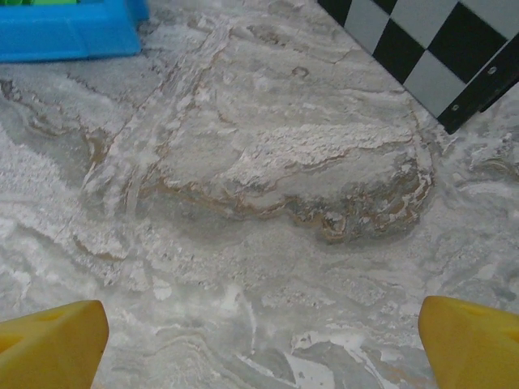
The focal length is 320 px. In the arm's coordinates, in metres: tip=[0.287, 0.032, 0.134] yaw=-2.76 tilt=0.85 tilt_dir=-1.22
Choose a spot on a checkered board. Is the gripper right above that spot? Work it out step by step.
Checkered board: pixel (438, 49)
Spot straight below the gripper: (258, 324)
Gap right in the image ≈ 0.132 m
Gap up in the image ≈ 0.180 m
Image right, in the arm's axes = (cos(yaw), sin(yaw)) = (cos(-2.76), sin(-2.76)) = (-0.928, -0.372)
Image up, in the arm's axes = (-sin(yaw), cos(yaw)) = (0.372, -0.928)
Move = gap right × image right + gap up × image up = 0.132 × (-0.928, -0.372) + 0.180 × (0.372, -0.928) = (-0.056, -0.216) m
Target = tip + move = (0.287, 0.032) + (-0.056, -0.216) = (0.231, -0.184) m
Length of the move = √((-0.056)² + (-0.216)²) = 0.223 m
Lined up (within 0.02 m)? 0.223 ≥ 0.02, so no
